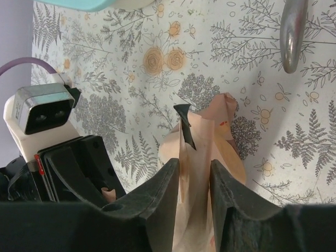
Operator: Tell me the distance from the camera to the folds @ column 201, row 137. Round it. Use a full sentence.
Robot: In this image, the depth of the folds @ column 201, row 137 is roughly 12 centimetres.
